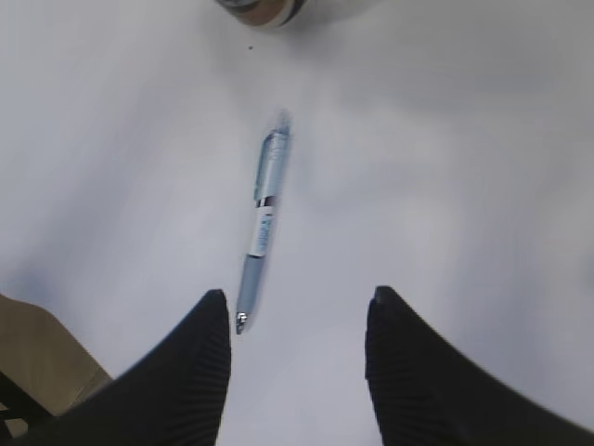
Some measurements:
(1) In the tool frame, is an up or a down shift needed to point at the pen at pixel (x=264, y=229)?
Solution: down
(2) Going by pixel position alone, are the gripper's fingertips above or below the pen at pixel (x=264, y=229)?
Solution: below
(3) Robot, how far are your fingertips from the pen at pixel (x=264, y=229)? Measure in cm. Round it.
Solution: 18
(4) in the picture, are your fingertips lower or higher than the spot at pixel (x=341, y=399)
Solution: higher
